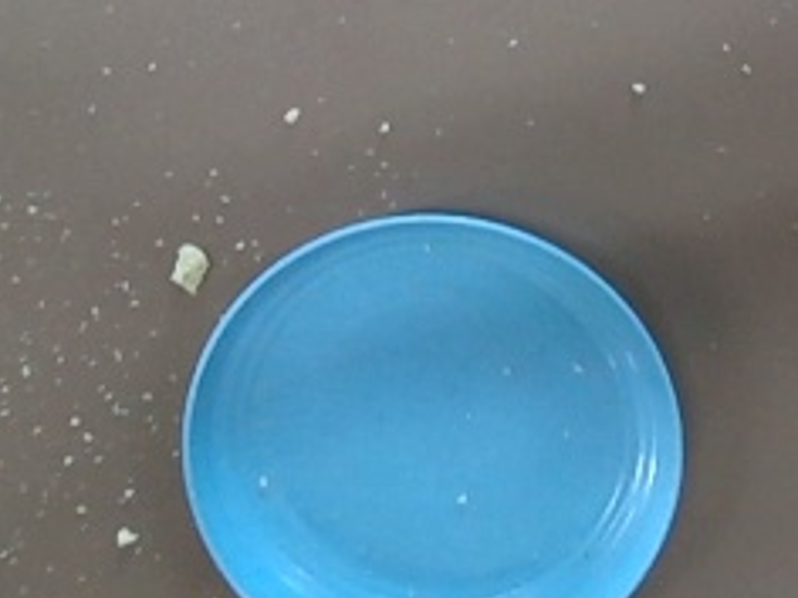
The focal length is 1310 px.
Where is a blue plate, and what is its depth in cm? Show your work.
Location: (427, 413)
Edge pixels: (184, 449), (681, 449)
Apparent size = 681 - 184 = 497 px
Physical size ≈ 19.7 cm
Depth = focal length * physical size / apparent size = 1310 * 19.7 / 497 = 51.9 cm
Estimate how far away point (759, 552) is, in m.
0.551
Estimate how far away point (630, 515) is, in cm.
52.8
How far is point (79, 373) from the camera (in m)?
0.536
